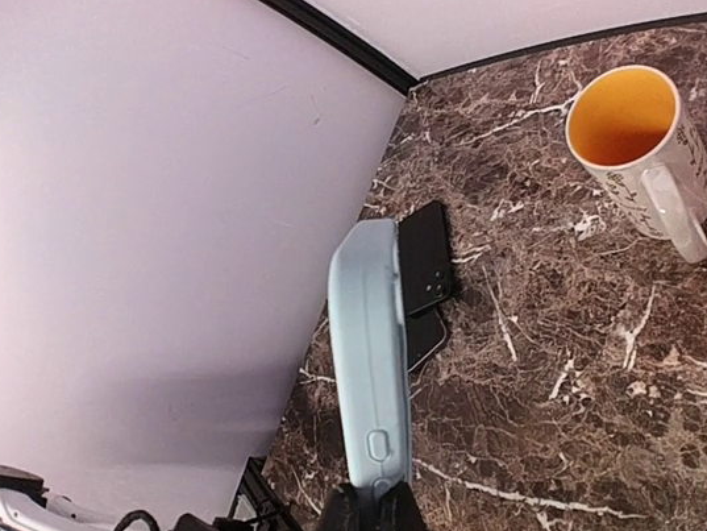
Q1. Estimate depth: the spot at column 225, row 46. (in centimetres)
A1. Around 63.0cm

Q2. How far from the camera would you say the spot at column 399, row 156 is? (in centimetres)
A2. Around 68.8cm

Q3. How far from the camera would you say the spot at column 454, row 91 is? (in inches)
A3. Around 24.7in

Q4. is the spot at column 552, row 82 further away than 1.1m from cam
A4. No

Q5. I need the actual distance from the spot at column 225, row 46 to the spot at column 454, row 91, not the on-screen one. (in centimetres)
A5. Around 35.9cm

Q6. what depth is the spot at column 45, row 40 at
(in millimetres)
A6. Around 487mm

